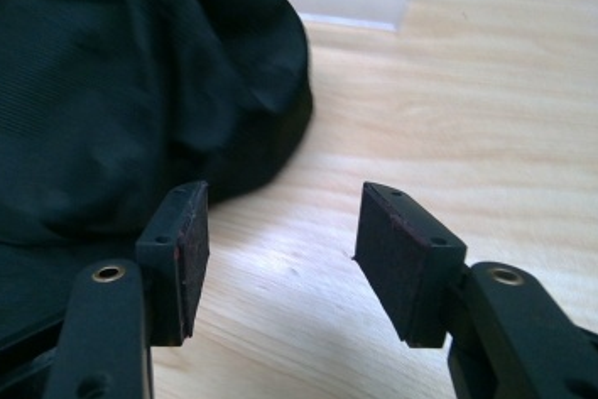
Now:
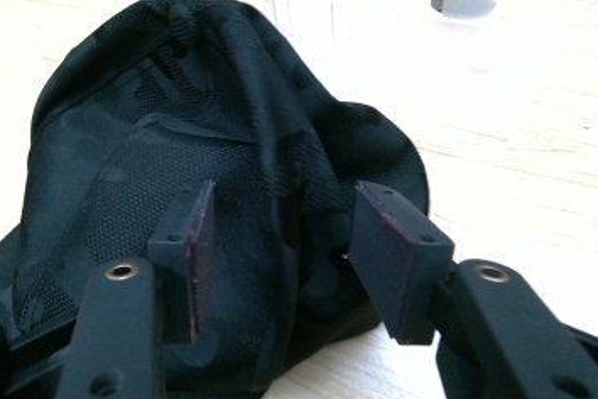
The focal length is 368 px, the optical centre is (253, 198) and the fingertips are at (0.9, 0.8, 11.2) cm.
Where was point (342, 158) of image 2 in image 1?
[219, 16]
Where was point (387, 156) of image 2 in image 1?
[265, 13]
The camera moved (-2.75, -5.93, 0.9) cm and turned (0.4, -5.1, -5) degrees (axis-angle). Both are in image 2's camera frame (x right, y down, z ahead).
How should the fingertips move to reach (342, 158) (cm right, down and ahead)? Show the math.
Match in image 1: (219, 16)
Lens distortion: small
Without the rotation = (219, 16) rotated by (-0.4, 5.1, 5) degrees = (268, 19)
Disparity in y = 19 − 158 = -139 px
Pixels from centre = 19 − 198 = -179 px
Depth = (focal length × move down − pixels from centre × move ahead) ÷ disparity = (368 × (-5.93) − (-179) × 0.9) ÷ (-139) = (-2182.24 − (-161.1)) ÷ (-139) = -2021.14 ÷ (-139) = 14.5 cm
Right of the camera = (x − centre x) × depth ÷ focal length = (342 − 253) × 14.5 ÷ 368 = 3.5 cm
Down from the camera = (y − centre y) × depth ÷ focal length = (158 − 198) × 14.5 ÷ 368 = -1.6 cm
From the fingertips = (right, down, depth) − fingertips = (3.5, -1.6, 14.5) − (0.9, 0.8, 11.2) = (2.6, -2.4, 3.3) cm
Is that point where the fingertips would close? no
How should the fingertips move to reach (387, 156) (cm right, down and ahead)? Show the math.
Match in image 1: (265, 13)
Lens distortion: small
Without the rotation = (265, 13) rotated by (-0.4, 5.1, 5) degrees = (314, 18)
Disparity in y = 18 − 156 = -138 px
Pixels from centre = 18 − 198 = -180 px
Depth = (focal length × move down − pixels from centre × move ahead) ÷ disparity = (368 × (-5.93) − (-180) × 0.9) ÷ (-138) = (-2182.24 − (-162)) ÷ (-138) = -2020.24 ÷ (-138) = 14.6 cm
Right of the camera = (x − centre x) × depth ÷ focal length = (387 − 253) × 14.6 ÷ 368 = 5.3 cm
Down from the camera = (y − centre y) × depth ÷ focal length = (156 − 198) × 14.6 ÷ 368 = -1.7 cm
From the fingertips = (right, down, depth) − fingertips = (5.3, -1.7, 14.6) − (0.9, 0.8, 11.2) = (4.4, -2.5, 3.4) cm
Is that point where the fingertips would close? no
